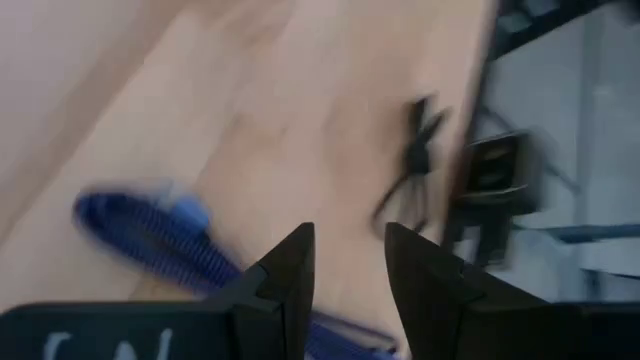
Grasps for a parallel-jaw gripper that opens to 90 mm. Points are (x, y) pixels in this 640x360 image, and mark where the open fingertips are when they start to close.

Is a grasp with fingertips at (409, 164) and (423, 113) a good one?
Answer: No

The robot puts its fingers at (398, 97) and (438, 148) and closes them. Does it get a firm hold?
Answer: Yes

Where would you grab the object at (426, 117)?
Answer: [[392, 127], [438, 148]]

